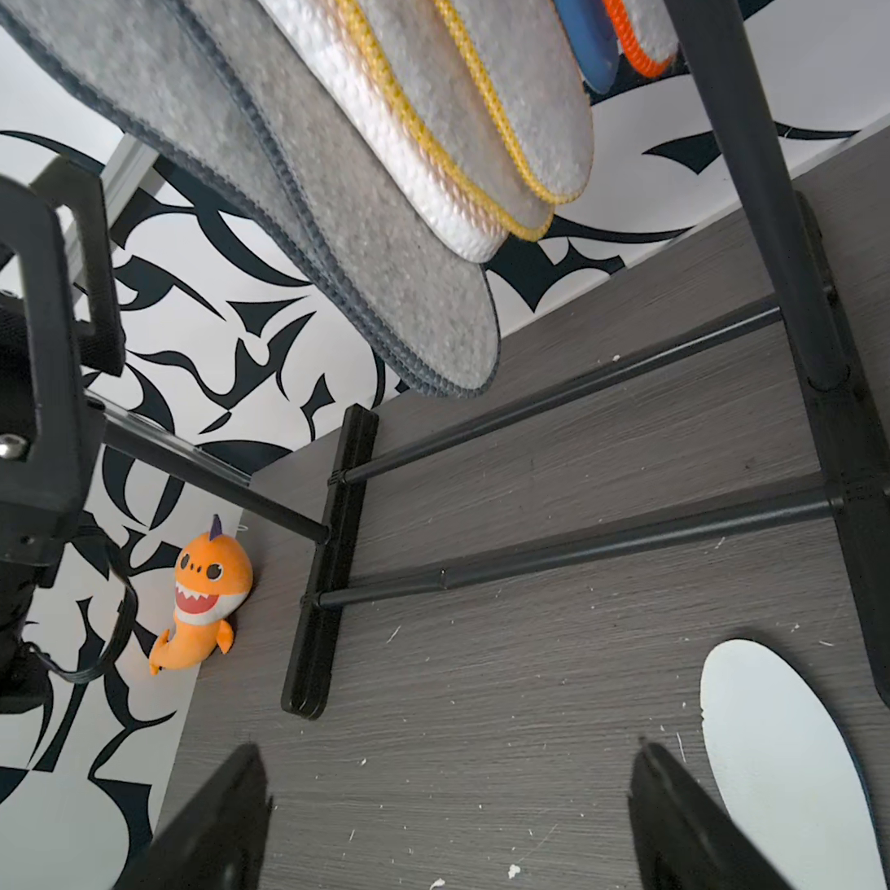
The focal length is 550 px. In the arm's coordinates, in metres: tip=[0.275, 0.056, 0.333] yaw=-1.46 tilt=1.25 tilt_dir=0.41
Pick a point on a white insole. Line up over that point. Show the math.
White insole: at (787, 779)
Going straight down, the gripper lands at: (864, 875)
Offset right in the picture: about -0.022 m
Offset up in the picture: about 0.042 m
Picture right, in the arm's axes = (cos(yaw), sin(yaw)) = (cos(-1.46), sin(-1.46)) = (0.111, -0.994)
Picture up, in the arm's axes = (-sin(yaw), cos(yaw)) = (0.994, 0.111)
Move = offset right * picture right + offset up * picture up = -0.022 * (0.111, -0.994) + 0.042 * (0.994, 0.111) = (0.039, 0.027) m
Target = tip + move = (0.275, 0.056) + (0.039, 0.027) = (0.314, 0.083) m
Distance to move = sqrt(0.039^2 + 0.027^2) = 0.047 m
Lined up already (within 0.02 m)? 0.047 >= 0.02, so no
